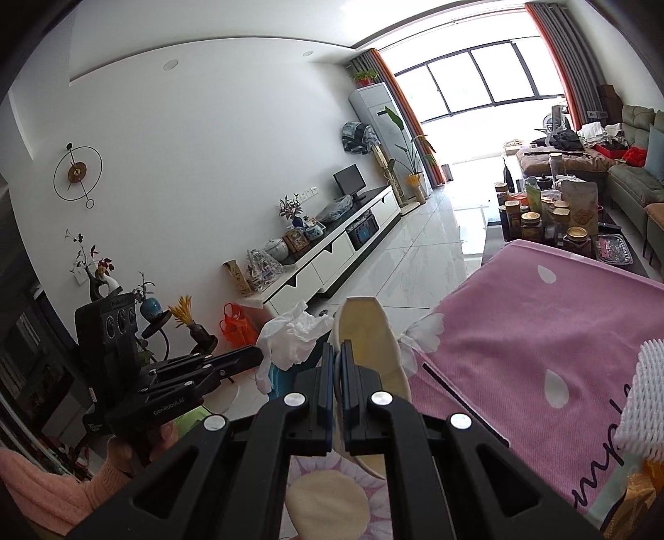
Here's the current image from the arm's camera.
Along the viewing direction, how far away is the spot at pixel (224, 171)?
68.5 in
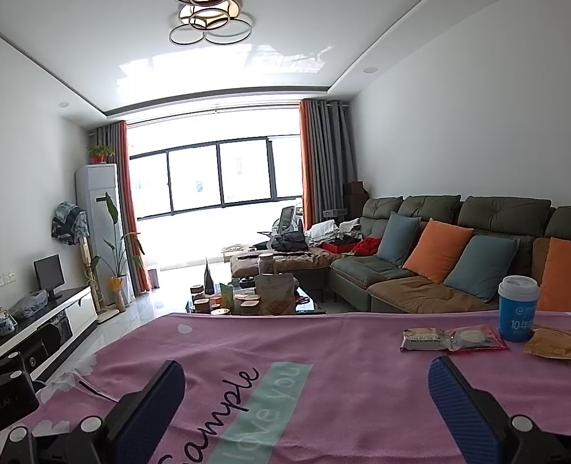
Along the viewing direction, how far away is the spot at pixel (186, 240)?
194.4 in
